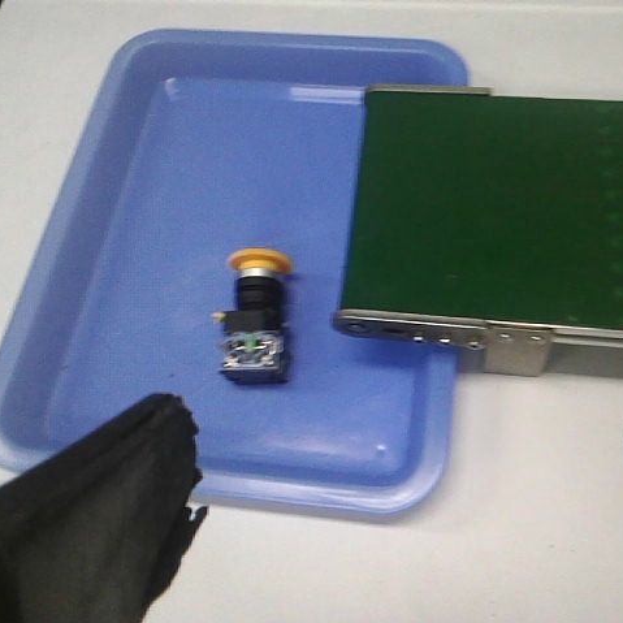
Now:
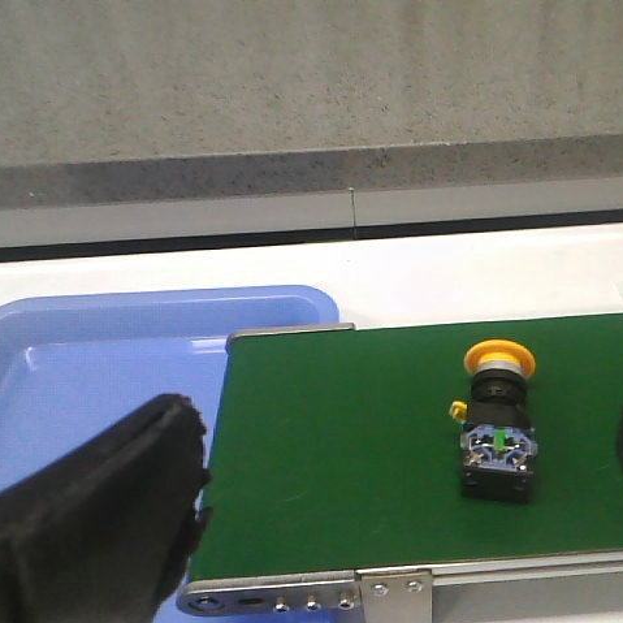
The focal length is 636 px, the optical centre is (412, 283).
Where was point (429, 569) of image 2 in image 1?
[552, 328]
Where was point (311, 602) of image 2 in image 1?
[445, 339]
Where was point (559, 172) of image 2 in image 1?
out of view
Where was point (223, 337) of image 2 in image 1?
[351, 88]
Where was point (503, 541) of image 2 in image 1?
out of view
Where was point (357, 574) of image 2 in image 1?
[488, 323]
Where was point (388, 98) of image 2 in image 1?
out of view
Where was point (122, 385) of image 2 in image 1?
[258, 127]
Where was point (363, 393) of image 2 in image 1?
[499, 163]
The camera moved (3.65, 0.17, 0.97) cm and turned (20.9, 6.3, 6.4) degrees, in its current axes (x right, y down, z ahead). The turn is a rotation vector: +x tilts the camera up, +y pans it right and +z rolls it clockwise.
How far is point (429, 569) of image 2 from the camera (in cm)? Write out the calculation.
Same point in image 1: (552, 328)
Lens distortion: small
Without the rotation = (552, 328) rotated by (-20.9, -6.3, -6.4) degrees = (507, 561)
Disparity in x = 507 - 429 = 78 px
Pixels from centre = 507 - 412 = 95 px
Depth = (focal length * move right - pixels from centre * move ahead) / disparity = (636 * 3.65 - 95 * 0.97) / 78 = (2321.4 - 92.15) / 78 = 2229.25 / 78 = 28.6 cm
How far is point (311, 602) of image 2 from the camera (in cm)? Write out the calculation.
Same point in image 1: (445, 339)
Lens distortion: small
Without the rotation = (445, 339) rotated by (-20.9, -6.3, -6.4) degrees = (395, 591)
Disparity in x = 395 - 311 = 84 px
Pixels from centre = 395 - 412 = -17 px
Depth = (focal length * move right - pixels from centre * move ahead) / disparity = (636 * 3.65 - (-17) * 0.97) / 84 = (2321.4 - (-16.49)) / 84 = 2337.89 / 84 = 27.8 cm
